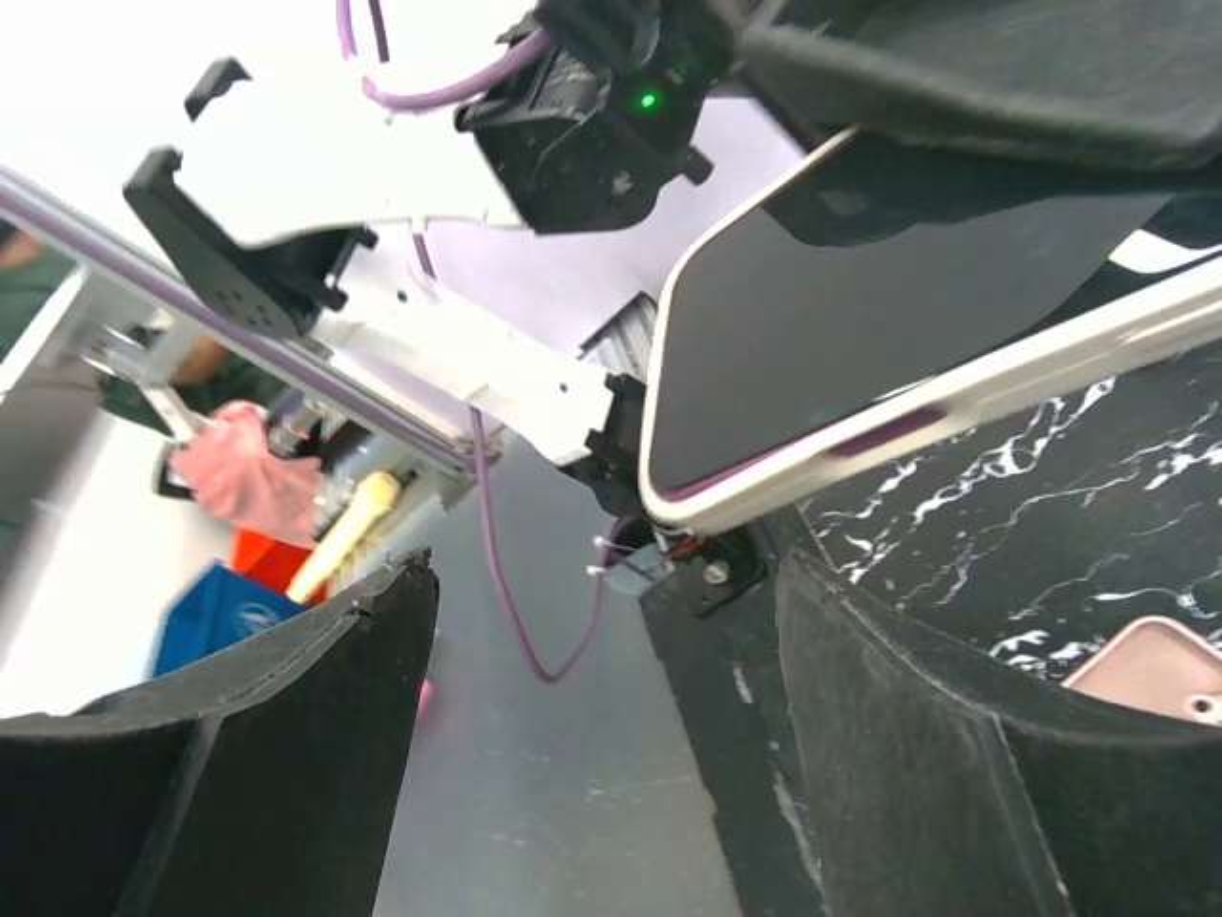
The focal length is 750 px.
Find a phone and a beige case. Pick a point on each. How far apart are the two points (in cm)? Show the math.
Phone: pixel (902, 297), depth ~ 11.4 cm
Beige case: pixel (1156, 667), depth ~ 36.5 cm
Offset across the image ~ 25.7 cm
Depth offset = 36.5 - 11.4 = 25.1 cm
Straight-line distance = sqrt(offset across the image**2 + depth offset**2) = sqrt(25.7**2 + 25.1**2) = 35.9 cm
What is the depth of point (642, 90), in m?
0.245
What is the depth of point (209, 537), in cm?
270.8
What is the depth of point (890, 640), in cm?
9.6
